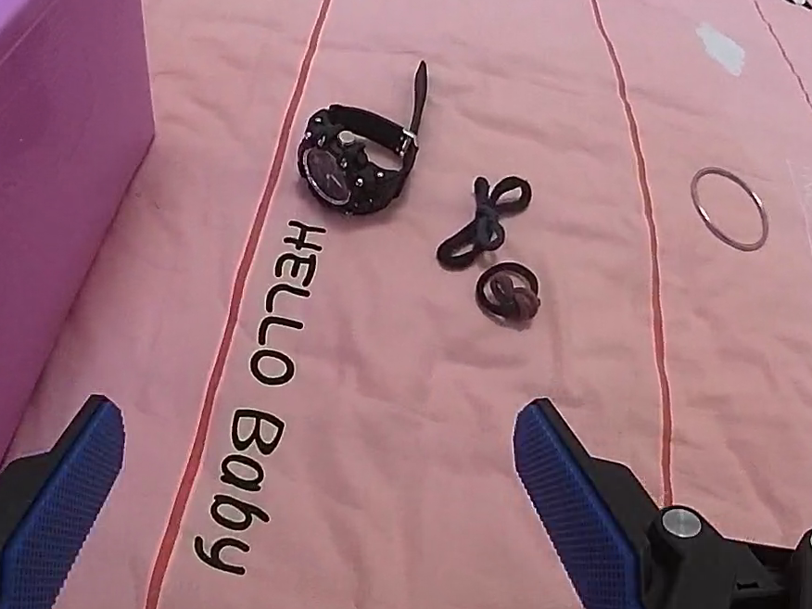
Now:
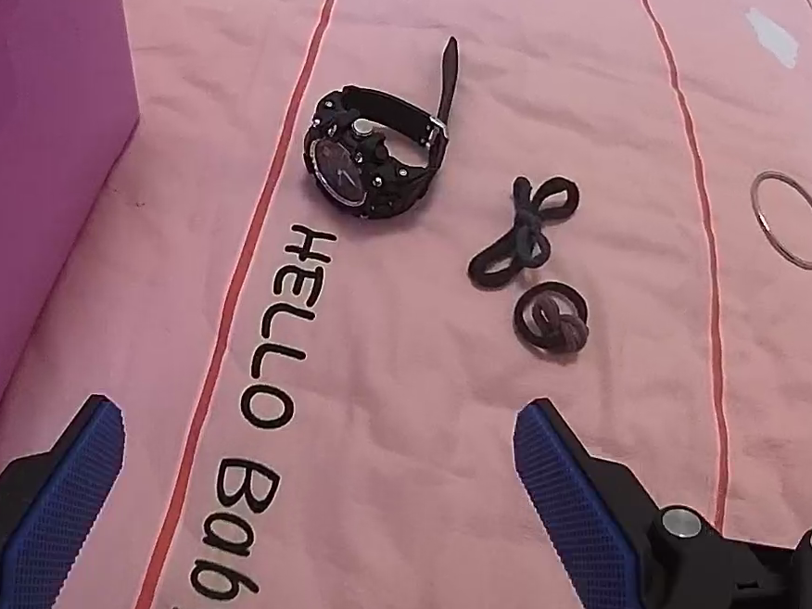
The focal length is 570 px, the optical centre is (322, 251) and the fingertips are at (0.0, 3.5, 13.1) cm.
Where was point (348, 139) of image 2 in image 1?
[334, 148]
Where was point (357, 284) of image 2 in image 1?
[344, 267]
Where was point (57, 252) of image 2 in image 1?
[88, 247]
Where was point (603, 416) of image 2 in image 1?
[555, 372]
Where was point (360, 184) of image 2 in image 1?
[345, 185]
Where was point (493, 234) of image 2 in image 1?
[457, 225]
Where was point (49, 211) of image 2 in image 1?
[85, 210]
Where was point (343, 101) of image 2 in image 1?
[330, 117]
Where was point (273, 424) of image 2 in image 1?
[278, 380]
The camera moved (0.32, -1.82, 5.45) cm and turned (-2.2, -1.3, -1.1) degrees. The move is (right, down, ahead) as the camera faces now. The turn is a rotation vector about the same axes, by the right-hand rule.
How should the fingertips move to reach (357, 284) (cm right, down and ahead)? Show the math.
Match in image 1: (344, 267)
Lens distortion: small
Without the rotation = (344, 267) rotated by (2.2, 1.3, 1.1) degrees = (357, 246)
Disparity in y = 246 − 284 = -38 px
Pixels from centre = 246 − 251 = -5 px
Depth = (focal length × move down − pixels from centre × move ahead) / disparity = (570 × (-1.82) − (-5) × 5.45) / (-38) = (-1037.4 − (-27.25)) / (-38) = -1010.15 / (-38) = 26.6 cm
Right of the camera = (x − centre x) × depth / focal length = (357 − 322) × 26.6 / 570 = 1.6 cm
Down from the camera = (y − centre y) × depth / focal length = (284 − 251) × 26.6 / 570 = 1.5 cm
Offset = (right, down, depth) − fingertips = (1.6, 1.5, 26.6) − (0.0, 3.5, 13.1) = (1.6, -2.0, 13.5) cm
Would closing now pinch that exact spot? no
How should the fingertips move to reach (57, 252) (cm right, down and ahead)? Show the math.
Match in image 1: (88, 247)
Lens distortion: too large to triangulate
Estimated depth ≈ 25.5 cm
Right of the camera ≈ -12.8 cm
Down from the camera ≈ 0.1 cm
Offset = (right, down, depth) − fingertips = (-12.8, 0.1, 25.5) − (0.0, 3.5, 13.1) = (-12.8, -3.4, 12.4) cm
Would closing now pinch that exact spot? no
